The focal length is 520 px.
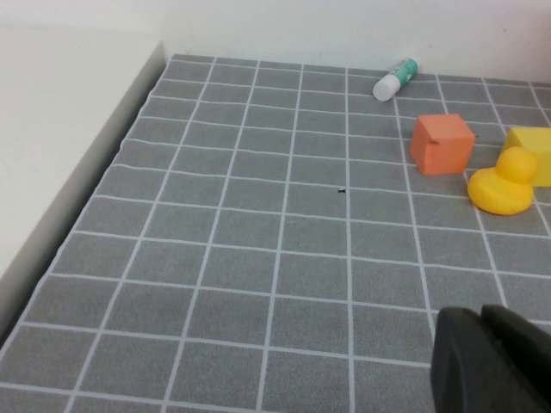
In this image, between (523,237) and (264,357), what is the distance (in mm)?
216

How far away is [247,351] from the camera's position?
0.306 meters

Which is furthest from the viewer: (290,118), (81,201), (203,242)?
(290,118)

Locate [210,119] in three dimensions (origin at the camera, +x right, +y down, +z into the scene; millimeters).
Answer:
(-60, -91, 503)

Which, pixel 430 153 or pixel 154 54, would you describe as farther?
pixel 154 54

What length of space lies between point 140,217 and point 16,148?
13.2 centimetres

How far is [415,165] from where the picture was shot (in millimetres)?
450

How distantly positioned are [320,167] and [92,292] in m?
0.212

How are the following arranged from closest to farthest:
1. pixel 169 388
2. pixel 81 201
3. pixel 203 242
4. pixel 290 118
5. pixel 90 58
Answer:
pixel 169 388, pixel 203 242, pixel 81 201, pixel 290 118, pixel 90 58

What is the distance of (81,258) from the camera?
360 millimetres

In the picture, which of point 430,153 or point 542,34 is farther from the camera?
point 542,34

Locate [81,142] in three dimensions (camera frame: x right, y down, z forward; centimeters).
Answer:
(-16.2, -6.0, 44.4)

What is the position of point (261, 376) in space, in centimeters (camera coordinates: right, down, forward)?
(-0.6, 9.2, 29.4)

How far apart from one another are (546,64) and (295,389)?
466 millimetres

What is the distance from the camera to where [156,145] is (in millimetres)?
466

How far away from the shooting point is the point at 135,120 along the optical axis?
51.2 cm

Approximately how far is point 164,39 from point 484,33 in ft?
1.146

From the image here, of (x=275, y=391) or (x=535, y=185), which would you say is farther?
(x=535, y=185)

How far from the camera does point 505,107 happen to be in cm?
52.8

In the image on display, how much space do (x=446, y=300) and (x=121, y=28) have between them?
470 millimetres

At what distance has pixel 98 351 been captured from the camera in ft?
1.000

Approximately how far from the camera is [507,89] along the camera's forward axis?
0.556 m

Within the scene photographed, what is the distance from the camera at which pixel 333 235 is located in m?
0.382
